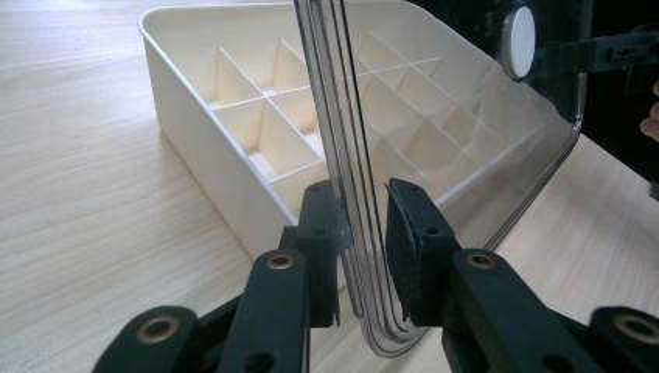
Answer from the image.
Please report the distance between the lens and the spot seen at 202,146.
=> 19.2 centimeters
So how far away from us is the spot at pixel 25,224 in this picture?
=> 17.8 centimeters
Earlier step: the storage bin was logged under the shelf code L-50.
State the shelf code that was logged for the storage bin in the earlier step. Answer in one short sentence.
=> The shelf code logged for the storage bin was L-50.
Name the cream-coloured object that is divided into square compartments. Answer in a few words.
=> A compartment storage box
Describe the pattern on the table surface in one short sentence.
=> The table has a light wood-grain pattern.
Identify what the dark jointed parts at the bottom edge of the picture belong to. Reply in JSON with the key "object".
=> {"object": "gripper"}
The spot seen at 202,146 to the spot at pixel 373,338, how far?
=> 14.2 centimeters
